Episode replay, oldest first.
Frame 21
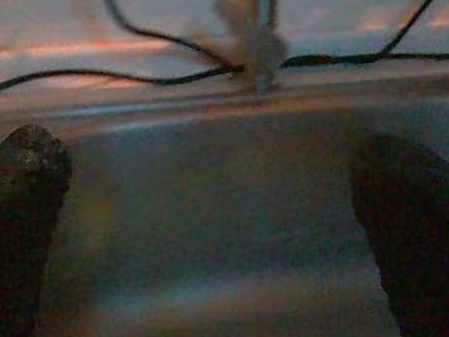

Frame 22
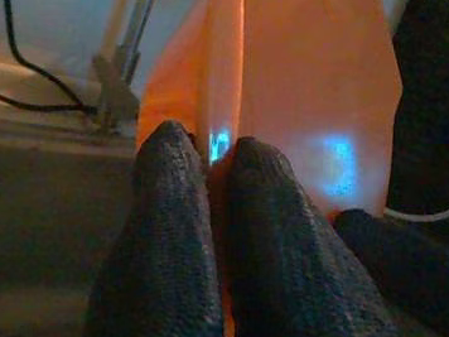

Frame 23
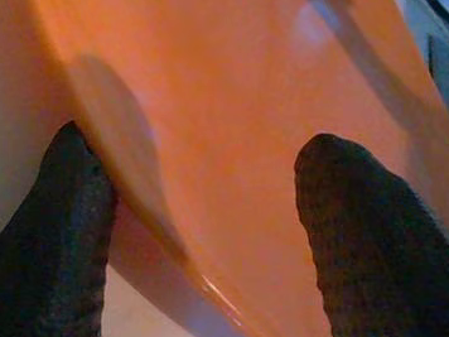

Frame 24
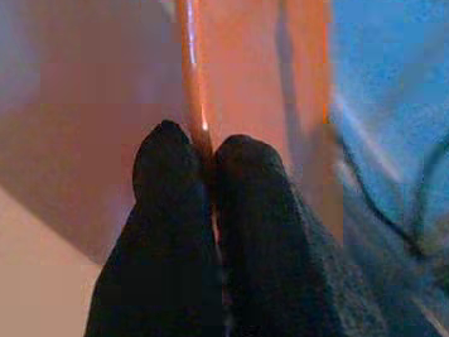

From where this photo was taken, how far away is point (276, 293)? 0.066m, roughly.
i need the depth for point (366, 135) 0.461m.
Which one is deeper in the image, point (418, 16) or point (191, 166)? point (418, 16)
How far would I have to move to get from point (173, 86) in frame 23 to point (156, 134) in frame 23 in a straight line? roughly 0.021m
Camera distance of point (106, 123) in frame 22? Estimated at 0.496m.
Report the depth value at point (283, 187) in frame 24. The depth is 0.078m.
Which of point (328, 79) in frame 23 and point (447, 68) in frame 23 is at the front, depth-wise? It's point (328, 79) in frame 23.
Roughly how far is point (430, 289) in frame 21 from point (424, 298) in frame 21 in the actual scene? The distance is about 0.003m.
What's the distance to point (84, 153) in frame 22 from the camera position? Roughly 0.454m from the viewpoint.
